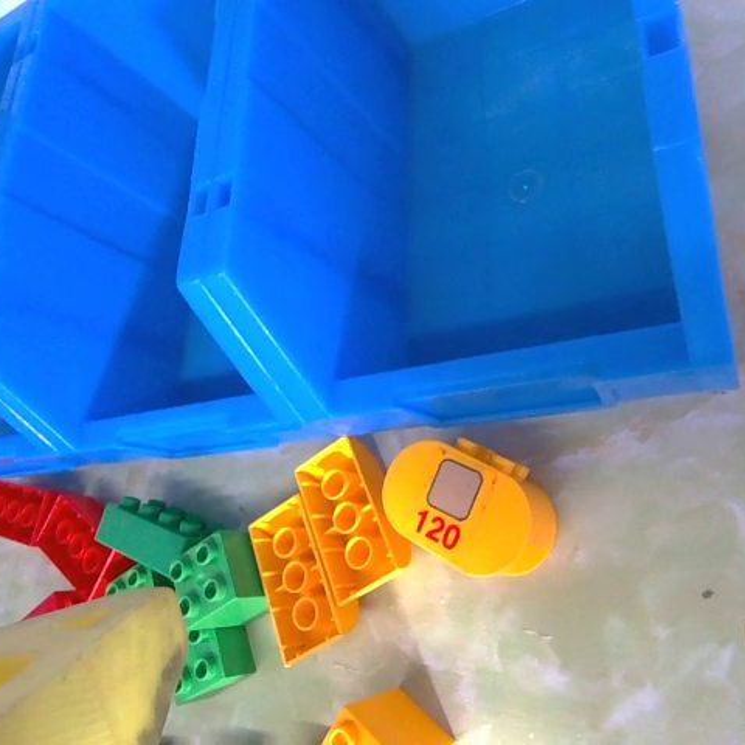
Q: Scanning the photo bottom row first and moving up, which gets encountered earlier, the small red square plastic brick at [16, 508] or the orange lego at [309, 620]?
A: the orange lego
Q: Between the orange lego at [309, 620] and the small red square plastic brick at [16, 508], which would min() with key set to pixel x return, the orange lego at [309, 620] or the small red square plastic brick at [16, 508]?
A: the small red square plastic brick
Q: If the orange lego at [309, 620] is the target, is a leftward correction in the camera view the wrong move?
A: no
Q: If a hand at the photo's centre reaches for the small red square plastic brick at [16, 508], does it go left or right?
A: left
